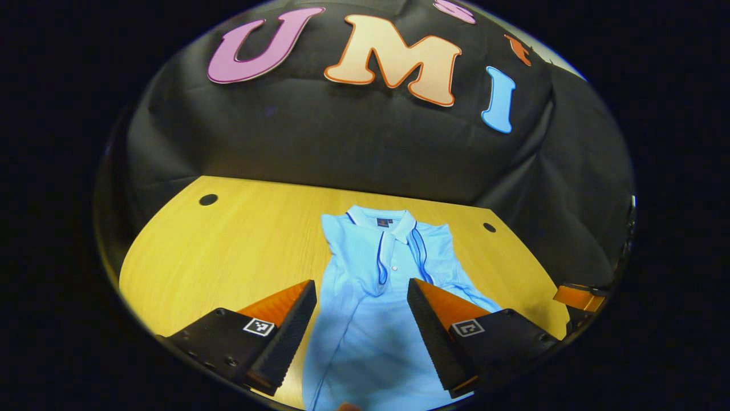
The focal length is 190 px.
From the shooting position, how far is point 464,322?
0.067 m

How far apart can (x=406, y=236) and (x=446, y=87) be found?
43.7 centimetres

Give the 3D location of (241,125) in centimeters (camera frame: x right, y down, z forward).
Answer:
(-31.2, -23.6, 34.0)

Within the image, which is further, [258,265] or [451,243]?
[451,243]

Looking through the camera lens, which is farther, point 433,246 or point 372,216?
point 372,216

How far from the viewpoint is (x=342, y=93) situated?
1.100 ft

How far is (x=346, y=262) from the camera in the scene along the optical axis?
0.925 ft

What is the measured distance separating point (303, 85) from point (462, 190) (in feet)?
1.939

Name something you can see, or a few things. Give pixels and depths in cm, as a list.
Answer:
- light blue polo shirt (376, 297): 24.4 cm
- wooden table (239, 245): 26.7 cm

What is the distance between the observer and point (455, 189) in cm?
55.0

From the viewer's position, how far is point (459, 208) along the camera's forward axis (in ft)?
1.831

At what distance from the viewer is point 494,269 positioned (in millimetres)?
332

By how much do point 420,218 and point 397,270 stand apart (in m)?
0.204

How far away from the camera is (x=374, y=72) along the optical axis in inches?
12.08

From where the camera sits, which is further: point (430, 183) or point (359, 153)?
point (430, 183)

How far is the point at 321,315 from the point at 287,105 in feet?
1.543

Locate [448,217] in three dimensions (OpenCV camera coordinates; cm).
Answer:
(24.5, 3.1, 49.3)

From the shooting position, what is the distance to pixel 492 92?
33.1cm
